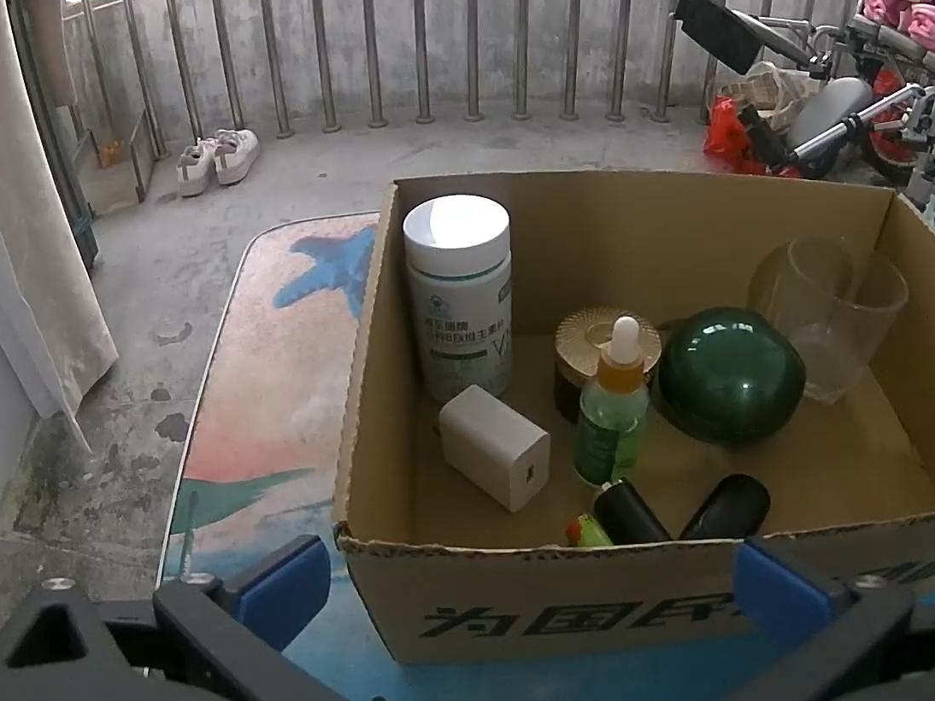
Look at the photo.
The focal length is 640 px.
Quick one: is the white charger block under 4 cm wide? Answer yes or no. no
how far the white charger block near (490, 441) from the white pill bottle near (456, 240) ~9.7 cm
